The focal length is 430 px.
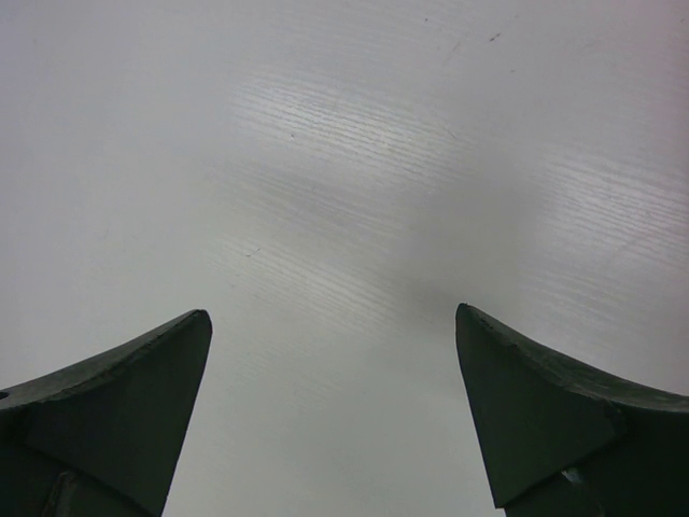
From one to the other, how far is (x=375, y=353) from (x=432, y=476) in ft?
0.290

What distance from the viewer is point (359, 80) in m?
0.238

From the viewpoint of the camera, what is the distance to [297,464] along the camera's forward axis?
1.003 ft

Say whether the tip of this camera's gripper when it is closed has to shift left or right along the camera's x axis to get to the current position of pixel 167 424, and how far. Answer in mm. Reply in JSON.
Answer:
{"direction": "left", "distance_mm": 43}

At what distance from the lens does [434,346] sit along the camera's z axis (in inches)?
9.99

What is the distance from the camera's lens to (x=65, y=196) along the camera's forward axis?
33.0 cm

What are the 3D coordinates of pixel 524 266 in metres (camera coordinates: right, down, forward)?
(0.096, 0.003, 0.228)

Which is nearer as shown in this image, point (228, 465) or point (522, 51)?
point (522, 51)

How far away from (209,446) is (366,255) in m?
0.204

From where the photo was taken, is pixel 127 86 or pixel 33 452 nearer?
pixel 33 452

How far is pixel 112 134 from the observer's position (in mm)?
303

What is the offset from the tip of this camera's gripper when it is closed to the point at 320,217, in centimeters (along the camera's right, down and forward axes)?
(-1.1, -4.7, 11.3)

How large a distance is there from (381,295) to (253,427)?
145 mm

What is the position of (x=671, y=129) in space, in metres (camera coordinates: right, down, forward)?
(0.151, -0.061, 0.195)

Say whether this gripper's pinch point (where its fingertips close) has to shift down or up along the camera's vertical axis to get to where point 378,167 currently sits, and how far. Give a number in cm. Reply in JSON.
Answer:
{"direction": "up", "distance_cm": 7.3}

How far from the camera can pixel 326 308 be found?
27.3 centimetres

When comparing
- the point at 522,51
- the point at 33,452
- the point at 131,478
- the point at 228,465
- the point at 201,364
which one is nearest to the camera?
the point at 33,452

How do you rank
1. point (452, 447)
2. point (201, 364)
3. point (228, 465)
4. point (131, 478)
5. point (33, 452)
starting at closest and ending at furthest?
point (33, 452) → point (131, 478) → point (201, 364) → point (452, 447) → point (228, 465)

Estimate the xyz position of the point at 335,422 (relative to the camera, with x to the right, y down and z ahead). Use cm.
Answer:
(-0.8, 10.9, 28.7)

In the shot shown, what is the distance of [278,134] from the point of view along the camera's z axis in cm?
26.0

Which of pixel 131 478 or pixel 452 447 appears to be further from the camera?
pixel 452 447

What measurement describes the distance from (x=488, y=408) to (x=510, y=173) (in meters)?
0.144

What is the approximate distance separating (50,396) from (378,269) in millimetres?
197

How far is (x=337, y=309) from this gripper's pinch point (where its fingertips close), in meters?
0.122

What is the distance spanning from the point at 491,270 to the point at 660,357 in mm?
94

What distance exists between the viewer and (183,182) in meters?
0.290

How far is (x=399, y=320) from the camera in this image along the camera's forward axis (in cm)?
25.8
